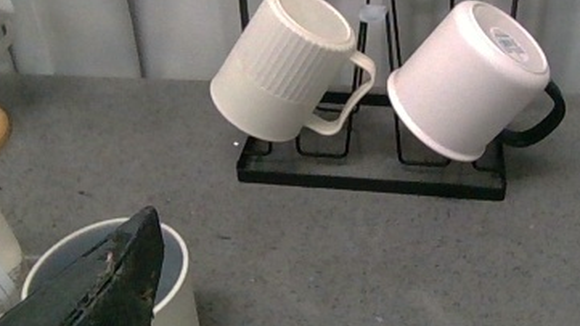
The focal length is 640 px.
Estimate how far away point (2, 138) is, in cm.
59.1
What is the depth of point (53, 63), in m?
0.691
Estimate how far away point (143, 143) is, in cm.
59.1
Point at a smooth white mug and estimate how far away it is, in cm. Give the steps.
Location: (298, 40)
Endpoints: (255, 135), (338, 11)
Size in the image = √((338 − 255)² + (135 − 11)²) = 149 px
Actual size ≈ 11.4 cm
Distance from the camera = focal length × actual size / size in the image = 640 × 11.4 / 149 = 49.0 cm
